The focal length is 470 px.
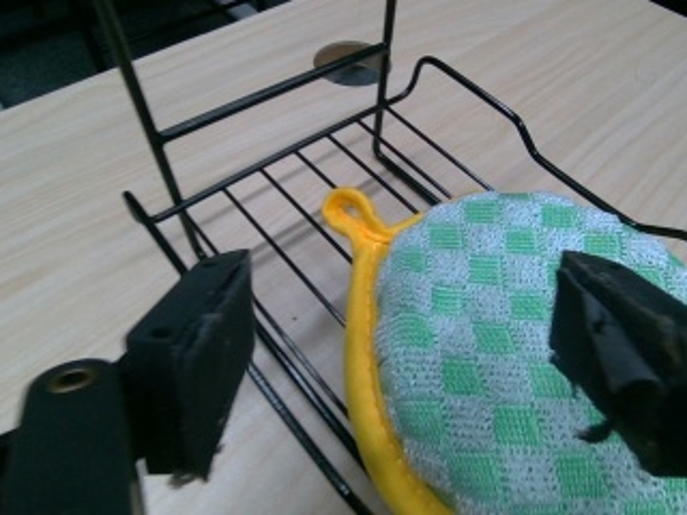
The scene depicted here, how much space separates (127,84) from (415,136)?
0.155 metres

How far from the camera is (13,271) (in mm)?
202

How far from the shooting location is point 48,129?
0.829 feet

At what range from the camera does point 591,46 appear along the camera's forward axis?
31.9 centimetres

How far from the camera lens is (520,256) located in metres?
0.134

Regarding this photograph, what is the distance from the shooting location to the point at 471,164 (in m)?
0.247

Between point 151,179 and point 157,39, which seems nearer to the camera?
point 151,179

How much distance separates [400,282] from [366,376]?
1.08 inches

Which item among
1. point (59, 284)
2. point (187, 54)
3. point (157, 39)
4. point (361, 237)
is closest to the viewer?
point (361, 237)

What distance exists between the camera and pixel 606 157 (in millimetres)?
254

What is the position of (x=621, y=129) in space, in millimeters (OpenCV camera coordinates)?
(165, -76, 268)

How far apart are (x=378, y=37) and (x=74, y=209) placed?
0.218 m

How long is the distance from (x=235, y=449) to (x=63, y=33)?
1.699m

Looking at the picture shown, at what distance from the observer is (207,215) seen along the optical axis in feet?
0.729

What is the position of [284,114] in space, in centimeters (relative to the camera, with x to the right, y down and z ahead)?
(-3.3, -8.1, 26.7)

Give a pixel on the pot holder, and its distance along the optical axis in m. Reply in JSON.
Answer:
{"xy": [509, 355], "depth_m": 0.117}

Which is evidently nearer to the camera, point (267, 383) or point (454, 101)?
point (267, 383)

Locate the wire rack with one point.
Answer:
(469,91)

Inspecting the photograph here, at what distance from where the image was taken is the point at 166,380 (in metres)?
0.065
